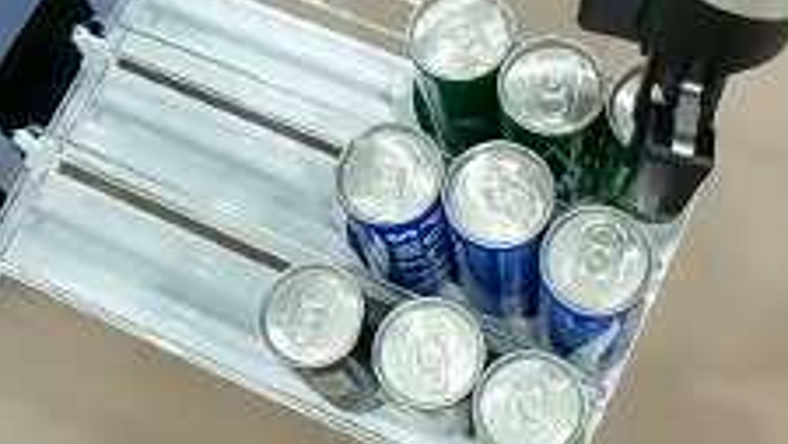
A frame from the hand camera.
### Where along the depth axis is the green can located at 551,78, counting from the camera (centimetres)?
about 58.5 centimetres

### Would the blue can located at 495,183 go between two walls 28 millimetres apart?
no

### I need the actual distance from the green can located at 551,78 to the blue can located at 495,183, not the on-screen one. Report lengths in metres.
about 0.060 metres

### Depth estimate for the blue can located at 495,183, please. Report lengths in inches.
about 22.6 inches

